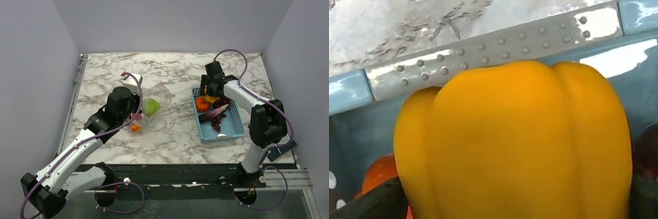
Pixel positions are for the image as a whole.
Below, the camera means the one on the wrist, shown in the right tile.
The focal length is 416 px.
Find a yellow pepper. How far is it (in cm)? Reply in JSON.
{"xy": [515, 184], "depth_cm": 11.4}
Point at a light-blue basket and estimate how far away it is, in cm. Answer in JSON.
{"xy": [494, 50], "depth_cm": 12.5}
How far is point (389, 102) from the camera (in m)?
0.210
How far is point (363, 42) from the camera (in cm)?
20.3
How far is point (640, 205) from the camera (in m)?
0.135
